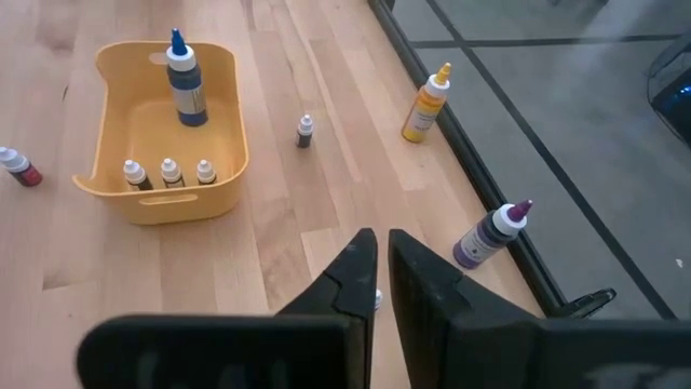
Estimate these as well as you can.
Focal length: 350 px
### Measure how far the taller blue-capped bottle located at (x=186, y=88) is from the gripper's fingertips. Use centimetres. No need to be exact. Spell it out.
thirty-six centimetres

### Report fingertip-to-tray located at (x=167, y=129) range. Use centimetres. No need to be exact. Spell it out.
forty centimetres

